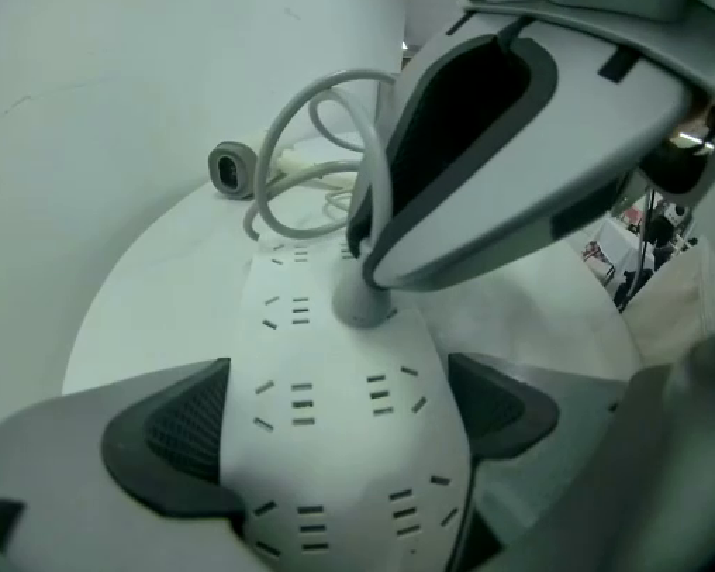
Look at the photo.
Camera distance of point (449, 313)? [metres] 0.146m
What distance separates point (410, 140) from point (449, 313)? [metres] 0.118m
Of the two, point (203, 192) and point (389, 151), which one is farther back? point (203, 192)
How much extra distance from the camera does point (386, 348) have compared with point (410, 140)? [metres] 0.034m
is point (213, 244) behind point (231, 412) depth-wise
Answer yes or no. yes
